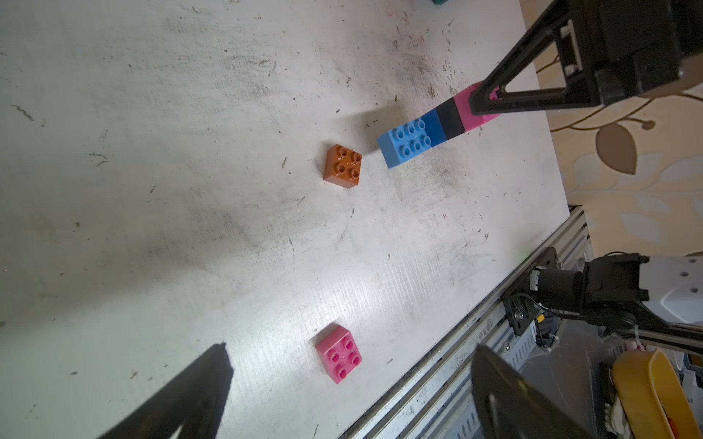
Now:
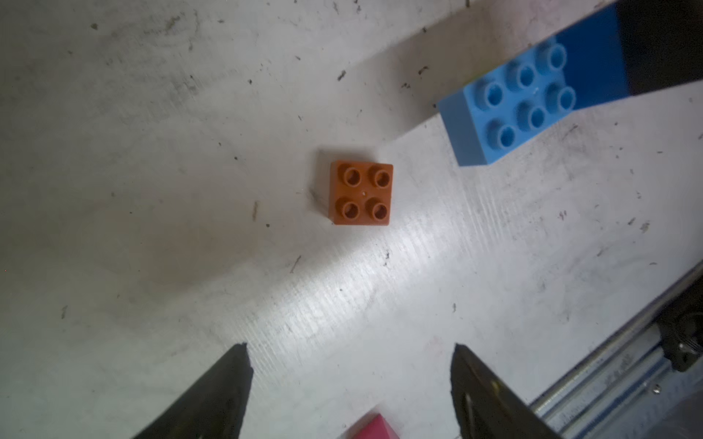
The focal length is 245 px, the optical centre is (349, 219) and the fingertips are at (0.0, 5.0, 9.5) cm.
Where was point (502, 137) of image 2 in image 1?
[405, 151]
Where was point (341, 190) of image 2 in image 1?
[336, 158]
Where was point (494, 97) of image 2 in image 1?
[400, 135]
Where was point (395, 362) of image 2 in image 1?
[352, 286]
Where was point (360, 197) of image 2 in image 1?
[345, 164]
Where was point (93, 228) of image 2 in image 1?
[191, 143]
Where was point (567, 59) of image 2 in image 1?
[425, 126]
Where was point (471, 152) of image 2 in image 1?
[393, 159]
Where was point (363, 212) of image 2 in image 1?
[346, 172]
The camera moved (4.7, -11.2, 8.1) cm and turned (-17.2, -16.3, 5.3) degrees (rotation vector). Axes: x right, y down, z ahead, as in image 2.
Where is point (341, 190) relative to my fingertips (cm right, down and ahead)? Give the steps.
Same point in image 1: (336, 158)
Lens distortion: small
With the camera's turn undone = (336, 158) rotated by (17.2, 16.3, -5.3) degrees = (400, 66)
Parallax in y = 66 - 190 = -124 px
Pixels from centre = 66 - 219 = -153 px
Depth = (focal length * move down - pixels from centre * move ahead) / parallax = (245 * (-11.2) - (-153) * 8.1) / (-124) = (-2744 - (-1239.3)) / (-124) = -1504.7 / (-124) = 12.1 cm
Right of the camera = (x - centre x) * depth / focal length = (341 - 349) * 12.1 / 245 = -0.4 cm
Down from the camera = (y - centre y) * depth / focal length = (190 - 219) * 12.1 / 245 = -1.4 cm
From the fingertips = (right, down, depth) - fingertips = (-0.4, -1.4, 12.1) - (0.0, 5.0, 9.5) = (-0.4, -6.4, 2.6) cm
Between the fingers? no
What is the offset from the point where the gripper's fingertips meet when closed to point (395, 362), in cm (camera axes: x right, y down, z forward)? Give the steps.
Same point in image 1: (352, 286)
Lens distortion: small
With the camera's turn undone = (352, 286) rotated by (17.2, 16.3, -5.3) degrees = (426, 208)
Parallax in y = 208 - 362 = -154 px
Pixels from centre = 208 - 219 = -11 px
Depth = (focal length * move down - pixels from centre * move ahead) / parallax = (245 * (-11.2) - (-11) * 8.1) / (-154) = (-2744 - (-89.1)) / (-154) = -2654.9 / (-154) = 17.2 cm
Right of the camera: about 3.2 cm
Down from the camera: about 9.4 cm
From the fingertips = (right, down, depth) - fingertips = (3.2, 9.4, 17.2) - (0.0, 5.0, 9.5) = (3.2, 4.4, 7.7) cm
Between the fingers? no
